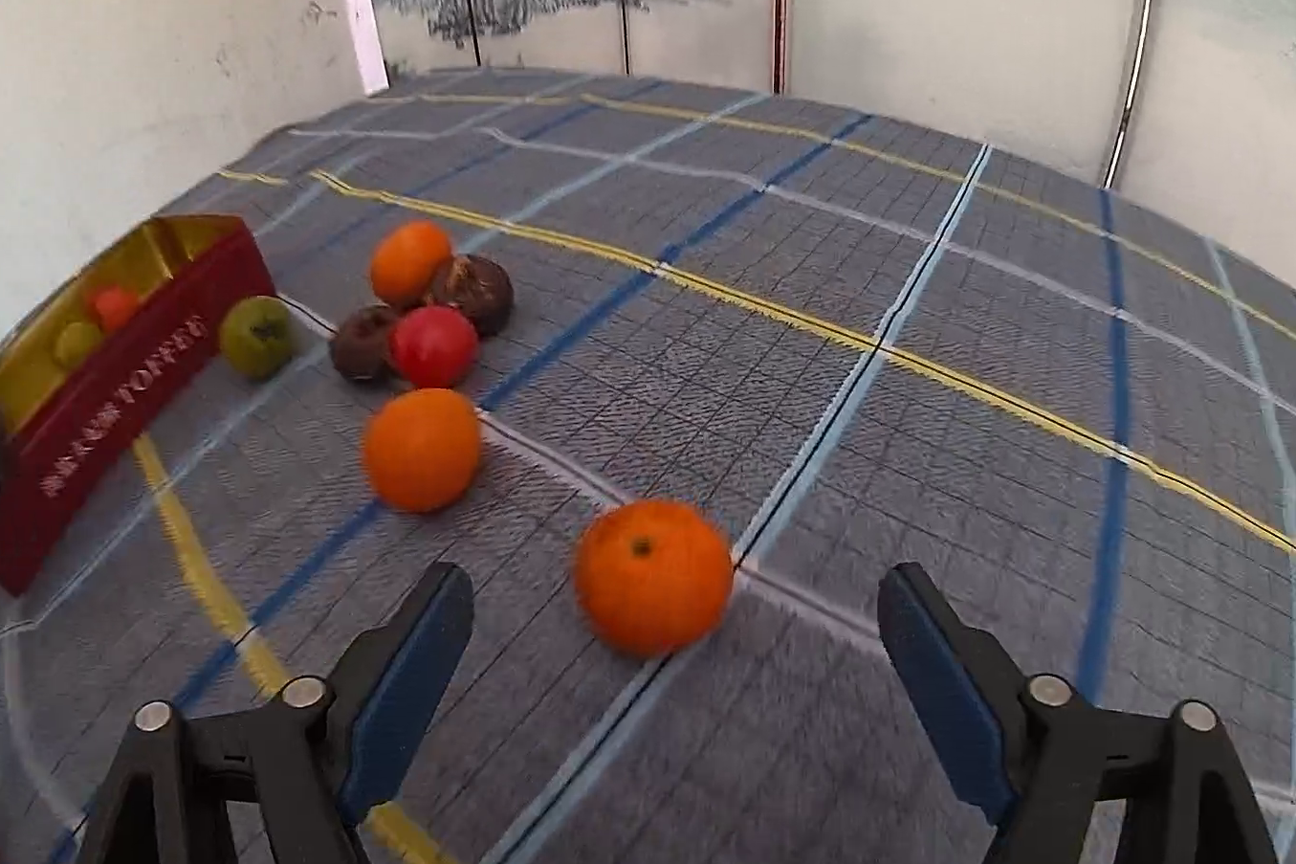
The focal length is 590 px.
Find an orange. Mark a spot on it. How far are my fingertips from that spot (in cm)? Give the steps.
Where the fingertips would meet: pixel (682, 573), depth ≈ 12.9 cm
Orange: pixel (654, 569), depth ≈ 12.4 cm
Ahead = object depth - fingertip depth = 12.4 - 12.9 = -0.5 cm
Right of the fingertips ≈ -0.6 cm
Down from the fingertips ≈ -0.2 cm
Distance = sqrt(ahead^2 + right^2 + down^2) = sqrt((-0.5)^2 + (-0.6)^2 + (-0.2)^2) = 0.8 cm
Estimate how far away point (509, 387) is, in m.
0.205
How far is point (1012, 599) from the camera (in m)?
0.139
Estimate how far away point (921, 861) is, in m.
0.093
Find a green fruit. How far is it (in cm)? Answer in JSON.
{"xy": [255, 332], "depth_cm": 20.3}
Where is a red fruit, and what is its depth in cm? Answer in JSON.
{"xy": [430, 341], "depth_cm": 19.3}
